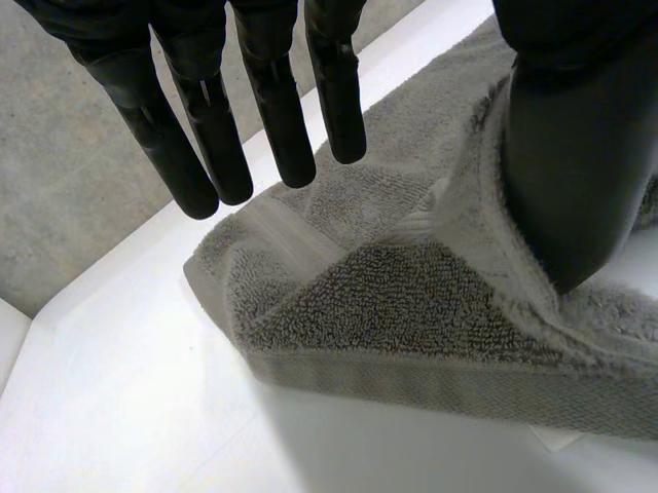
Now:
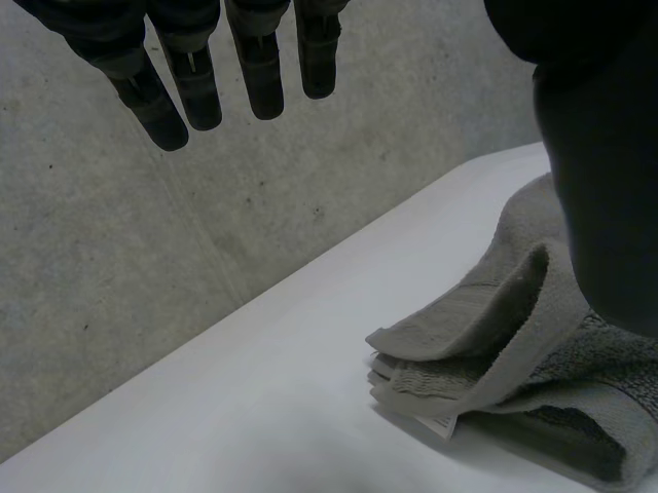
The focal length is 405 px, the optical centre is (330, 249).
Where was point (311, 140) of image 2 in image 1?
out of view
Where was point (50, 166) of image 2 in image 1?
out of view
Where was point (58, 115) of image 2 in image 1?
out of view
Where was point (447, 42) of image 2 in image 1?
out of view
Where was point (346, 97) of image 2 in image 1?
out of view
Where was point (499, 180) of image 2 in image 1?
out of view
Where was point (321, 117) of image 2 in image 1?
out of view
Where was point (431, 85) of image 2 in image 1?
out of view
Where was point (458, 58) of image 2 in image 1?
out of view
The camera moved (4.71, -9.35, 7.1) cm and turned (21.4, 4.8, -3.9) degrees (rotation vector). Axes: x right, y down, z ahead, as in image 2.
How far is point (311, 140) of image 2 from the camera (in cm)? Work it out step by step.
In image 1: out of view, so can't triangulate
Depth ≈ 76.2 cm
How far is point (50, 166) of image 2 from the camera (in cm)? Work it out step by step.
In image 1: out of view, so can't triangulate
Depth ≈ 55.0 cm
